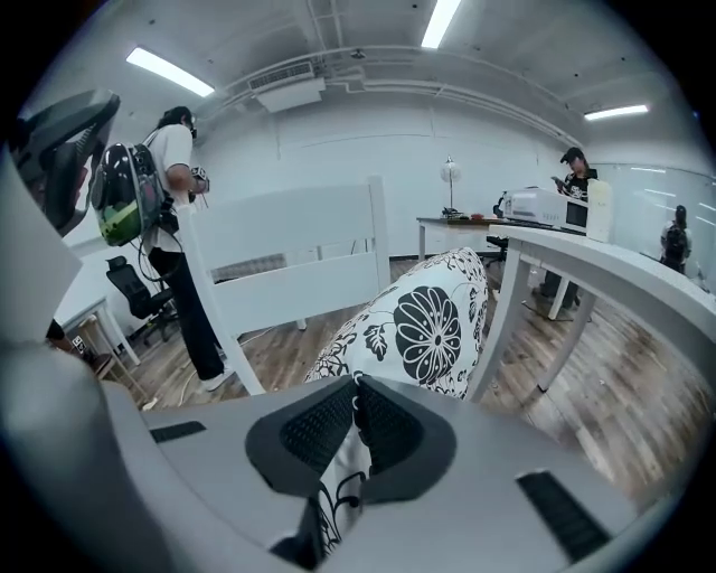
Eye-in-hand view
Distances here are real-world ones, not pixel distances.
Give me the direct distance from the spot at pixel x=281, y=384 to the spot at pixel x=511, y=309. Round it.
=> 1.1 m
Give me the direct distance from the spot at pixel x=351, y=159 to the spot at pixel x=398, y=146. Round it.
=> 0.8 m
Give me the direct distance from the spot at pixel x=490, y=182 to the spot at pixel x=473, y=176. Round it.
=> 0.4 m
I want to know how far the spot at pixel x=511, y=309 is from the camera. Round it.
=> 0.4 m
Please tell me the depth of the spot at pixel x=490, y=182 as seen from the camera. Round it.
=> 2.3 m
Need to know how much deeper the spot at pixel x=473, y=176 is than the spot at pixel x=281, y=384. Round it.
=> 1.4 m
Please tell me the depth of the spot at pixel x=361, y=291 as seen from the camera. Round it.
=> 0.3 m
How far does the spot at pixel x=398, y=146 lie from the point of view of this shot? Round it.
=> 2.2 m
